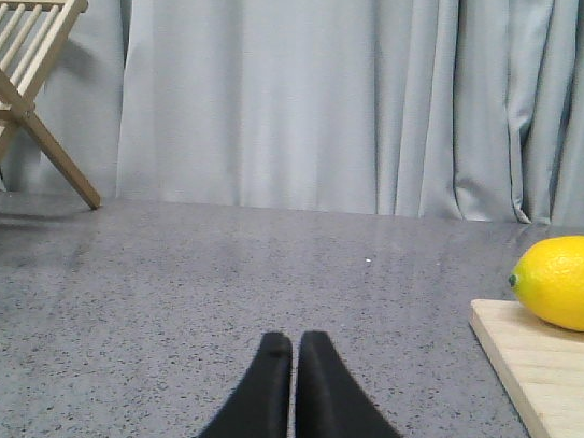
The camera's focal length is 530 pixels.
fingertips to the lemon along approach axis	20.5 centimeters.
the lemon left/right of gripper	Right.
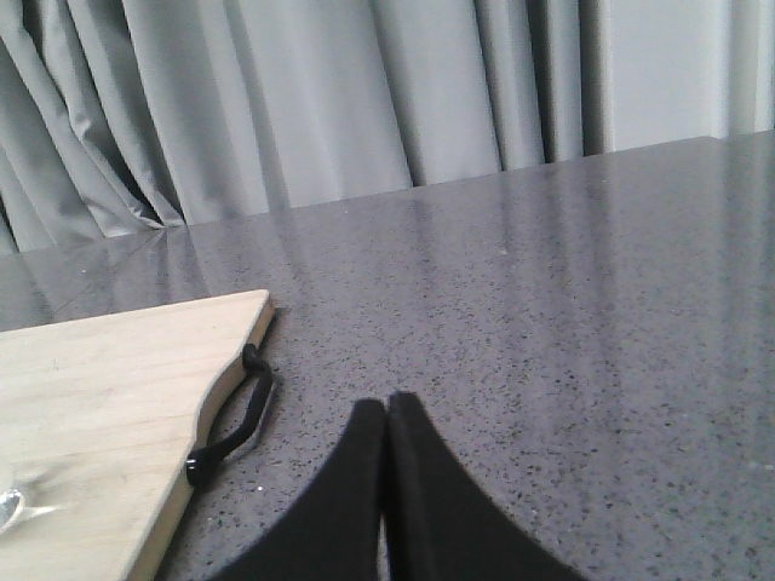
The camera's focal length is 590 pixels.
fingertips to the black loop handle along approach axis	12.1 centimeters.
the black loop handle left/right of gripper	Left.
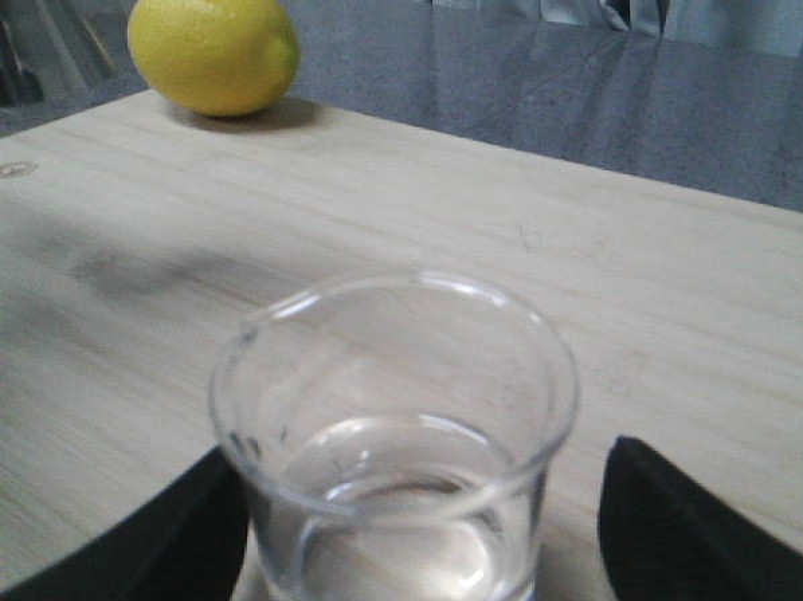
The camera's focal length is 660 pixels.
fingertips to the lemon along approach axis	21.9 centimeters.
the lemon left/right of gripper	Left.
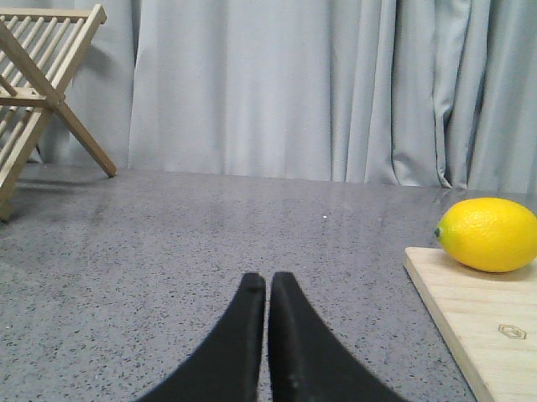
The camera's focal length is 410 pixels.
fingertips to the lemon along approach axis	20.5 centimeters.
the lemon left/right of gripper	Right.
